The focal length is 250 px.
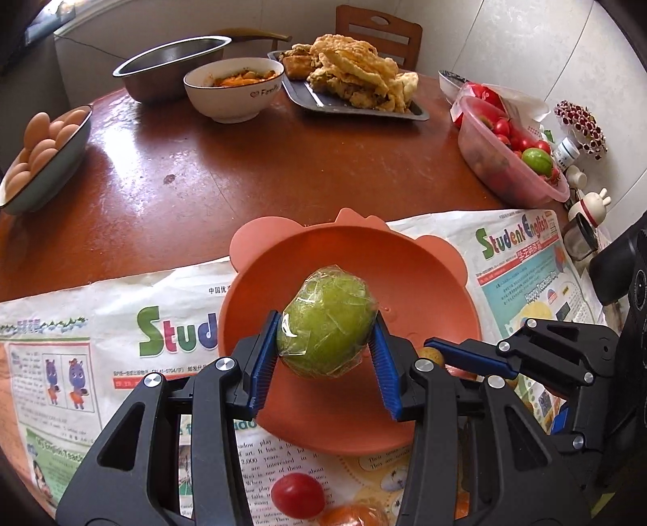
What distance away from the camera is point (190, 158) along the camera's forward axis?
0.665 feet

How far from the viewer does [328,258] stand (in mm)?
158

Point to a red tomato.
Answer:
(297, 501)

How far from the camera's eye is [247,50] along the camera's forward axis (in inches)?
28.43

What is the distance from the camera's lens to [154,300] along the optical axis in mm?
130

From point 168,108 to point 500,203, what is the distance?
459 mm

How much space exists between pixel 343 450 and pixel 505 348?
0.100 metres

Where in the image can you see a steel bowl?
(170, 69)

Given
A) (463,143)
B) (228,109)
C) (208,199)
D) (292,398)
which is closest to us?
(292,398)

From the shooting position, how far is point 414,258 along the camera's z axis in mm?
161

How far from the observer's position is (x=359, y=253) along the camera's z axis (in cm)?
16.2

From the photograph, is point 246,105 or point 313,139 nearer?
point 246,105

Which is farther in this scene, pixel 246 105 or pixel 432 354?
pixel 246 105

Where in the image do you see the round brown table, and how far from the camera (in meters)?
(243, 174), 0.201 meters

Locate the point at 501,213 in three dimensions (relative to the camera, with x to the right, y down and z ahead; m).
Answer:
(0.200, -0.052, 0.225)

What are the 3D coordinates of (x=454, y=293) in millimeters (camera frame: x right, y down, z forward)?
(89, 23, 152)

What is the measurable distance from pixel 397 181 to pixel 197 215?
185 millimetres

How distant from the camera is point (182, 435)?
98 millimetres

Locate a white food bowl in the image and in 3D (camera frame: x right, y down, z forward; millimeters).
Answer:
(235, 91), at (-82, -157, 185)

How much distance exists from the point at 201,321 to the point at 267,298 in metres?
0.044

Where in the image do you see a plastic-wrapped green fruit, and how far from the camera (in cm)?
(326, 322), 9.7 cm

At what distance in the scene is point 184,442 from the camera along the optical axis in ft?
0.316

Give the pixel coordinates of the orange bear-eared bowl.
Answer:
[404,259]
